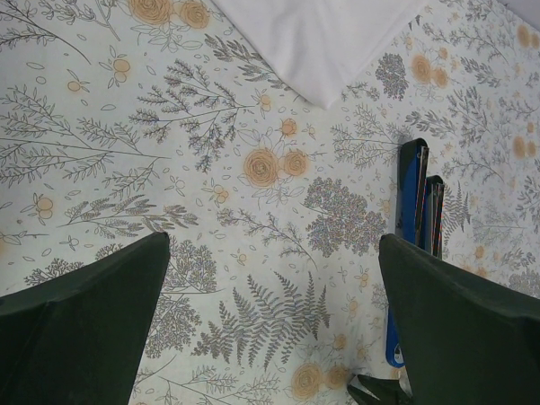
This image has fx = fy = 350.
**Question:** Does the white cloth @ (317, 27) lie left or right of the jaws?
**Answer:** The white cloth @ (317, 27) is positioned to the gripper's right.

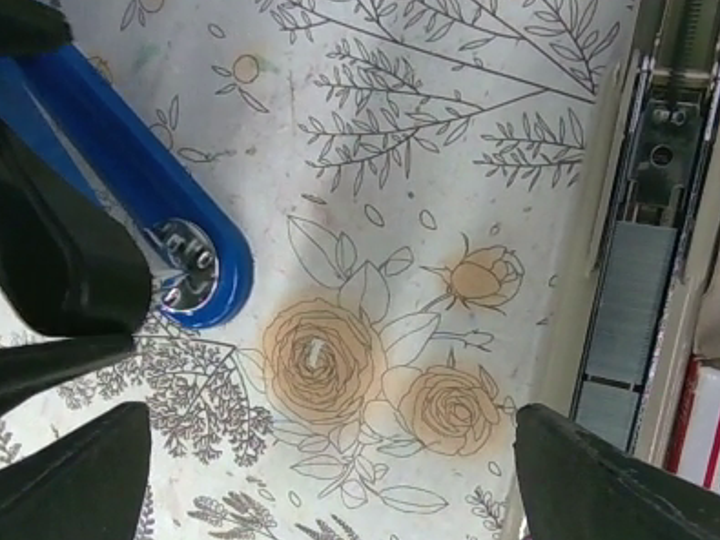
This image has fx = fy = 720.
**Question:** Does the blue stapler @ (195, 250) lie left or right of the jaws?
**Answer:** The blue stapler @ (195, 250) is positioned to the gripper's left.

